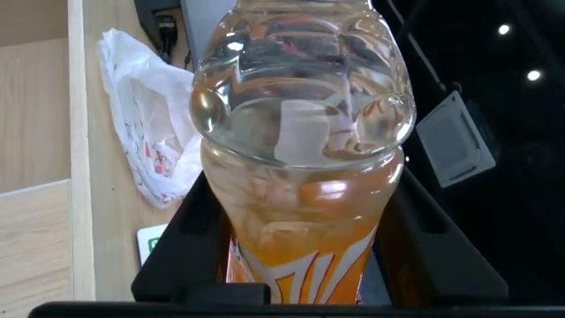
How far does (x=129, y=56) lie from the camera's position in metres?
0.445

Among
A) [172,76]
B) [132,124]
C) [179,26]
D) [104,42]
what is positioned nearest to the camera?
[104,42]

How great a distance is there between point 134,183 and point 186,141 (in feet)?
0.850

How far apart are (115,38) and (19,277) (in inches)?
12.84

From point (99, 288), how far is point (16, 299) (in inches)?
2.41

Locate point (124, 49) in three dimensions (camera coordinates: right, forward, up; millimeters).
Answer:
(-237, 438, 170)

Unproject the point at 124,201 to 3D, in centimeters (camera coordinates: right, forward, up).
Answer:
(-20.7, 38.3, -5.4)

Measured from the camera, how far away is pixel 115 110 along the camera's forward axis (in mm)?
386

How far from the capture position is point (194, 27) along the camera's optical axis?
0.850 metres

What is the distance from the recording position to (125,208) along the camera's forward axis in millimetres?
384

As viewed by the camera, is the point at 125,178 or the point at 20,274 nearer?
the point at 20,274

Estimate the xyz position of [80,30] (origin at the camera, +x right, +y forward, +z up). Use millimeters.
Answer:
(-259, 373, 170)

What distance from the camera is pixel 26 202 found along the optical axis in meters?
0.289

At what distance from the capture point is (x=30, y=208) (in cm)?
28.7

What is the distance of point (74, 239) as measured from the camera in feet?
0.898

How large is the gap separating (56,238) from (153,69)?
350 mm

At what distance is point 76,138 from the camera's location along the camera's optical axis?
31.4 cm

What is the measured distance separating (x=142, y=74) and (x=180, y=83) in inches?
4.21

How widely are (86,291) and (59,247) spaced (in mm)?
49

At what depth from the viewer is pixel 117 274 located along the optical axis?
1.058 ft

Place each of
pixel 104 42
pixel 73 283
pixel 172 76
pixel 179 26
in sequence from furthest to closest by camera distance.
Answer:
pixel 179 26 > pixel 172 76 > pixel 104 42 > pixel 73 283

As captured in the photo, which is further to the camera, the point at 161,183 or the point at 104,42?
the point at 161,183

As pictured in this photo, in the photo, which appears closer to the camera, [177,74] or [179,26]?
[177,74]
